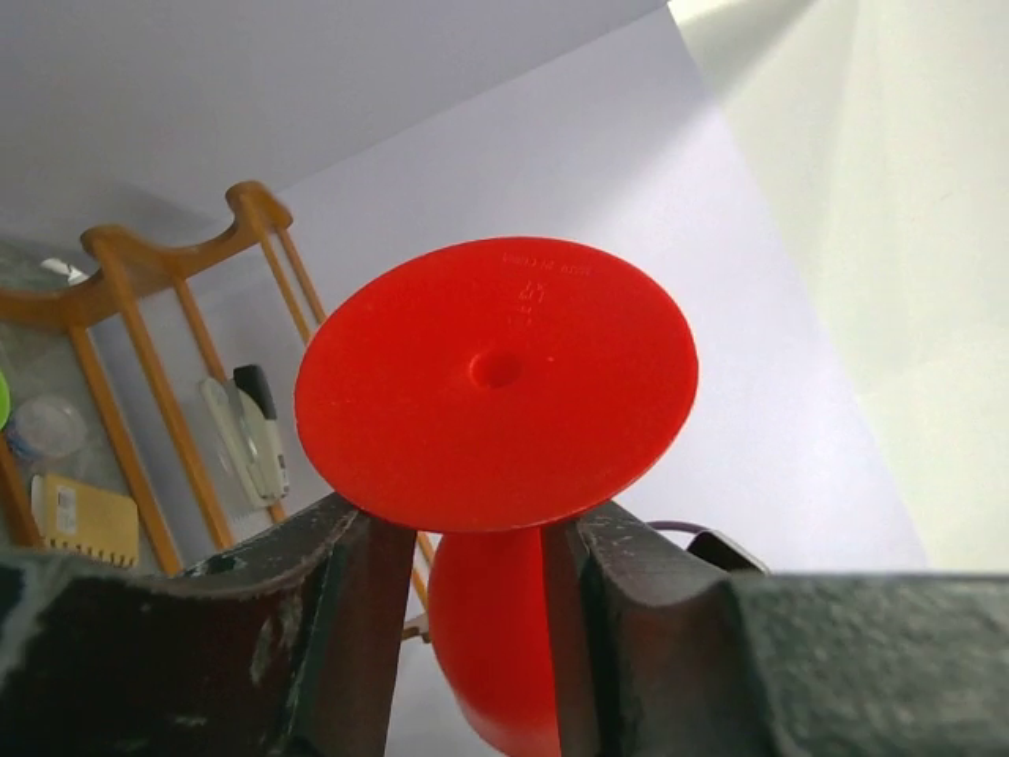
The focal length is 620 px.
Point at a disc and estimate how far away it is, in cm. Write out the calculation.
Position in the image: (498, 382)
Edges: (295, 411), (695, 358)
Span in pixels = √((695 − 295)² + (411 − 358)²) = 403 px
Real span ≈ 7.0 cm
Depth = focal length × real span / span in pixels = 620 × 7.0 / 403 = 10.8 cm
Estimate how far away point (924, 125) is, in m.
0.852
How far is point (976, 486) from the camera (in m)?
0.823
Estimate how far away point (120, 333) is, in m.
0.753
